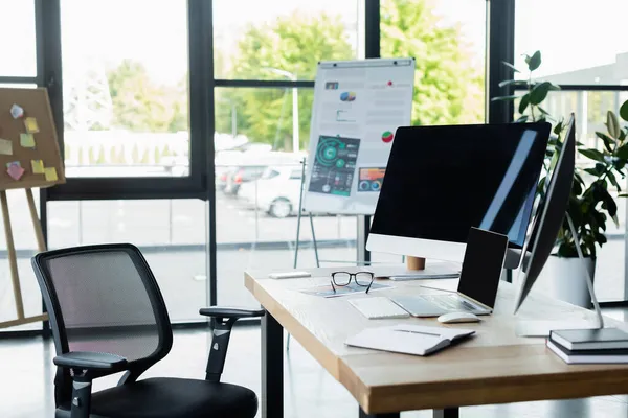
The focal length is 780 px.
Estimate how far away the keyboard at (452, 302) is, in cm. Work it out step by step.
Endpoints: (422, 295), (476, 309)
True size: about 15.8 cm
Apparent size = sqrt((476 - 422)^2 + (309 - 295)^2) = 56 px
Distance = focal length * true size / apparent size = 780 * 15.8 / 56 = 220.1 cm
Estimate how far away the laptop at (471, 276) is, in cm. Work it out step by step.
Endpoints: (412, 316), (504, 235)
True size: about 34.3 cm
Apparent size = sqrt((504 - 412)^2 + (316 - 235)^2) = 123 px
Distance = focal length * true size / apparent size = 780 * 34.3 / 123 = 217.5 cm
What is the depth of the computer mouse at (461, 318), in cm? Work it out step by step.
Endpoints: (437, 319), (479, 318)
True size: about 10.9 cm
Apparent size = sqrt((479 - 437)^2 + (319 - 318)^2) = 42 px
Distance = focal length * true size / apparent size = 780 * 10.9 / 42 = 202.4 cm
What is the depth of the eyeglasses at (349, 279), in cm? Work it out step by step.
Endpoints: (330, 280), (373, 280)
True size: about 14.6 cm
Apparent size = 373 - 330 = 43 px
Distance = focal length * true size / apparent size = 780 * 14.6 / 43 = 264.8 cm
